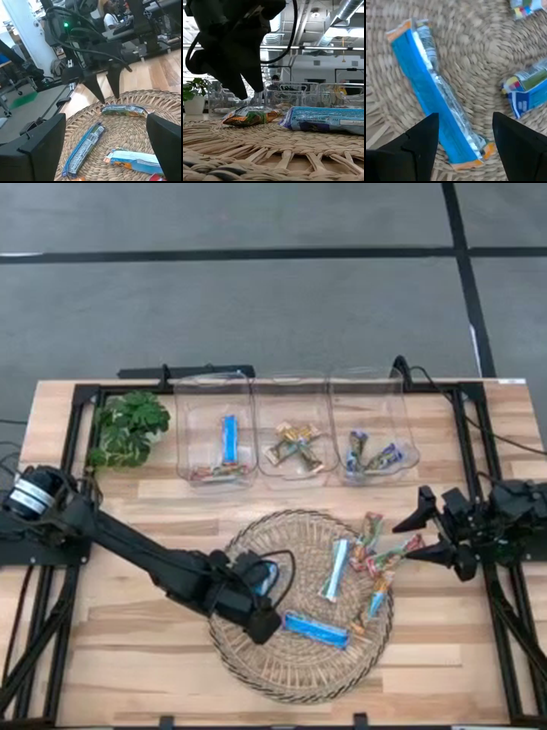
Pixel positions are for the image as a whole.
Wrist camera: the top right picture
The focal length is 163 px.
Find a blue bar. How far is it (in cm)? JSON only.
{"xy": [436, 98], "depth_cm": 13.3}
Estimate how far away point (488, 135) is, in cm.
16.0
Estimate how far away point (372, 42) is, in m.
0.141
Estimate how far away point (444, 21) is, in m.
0.156
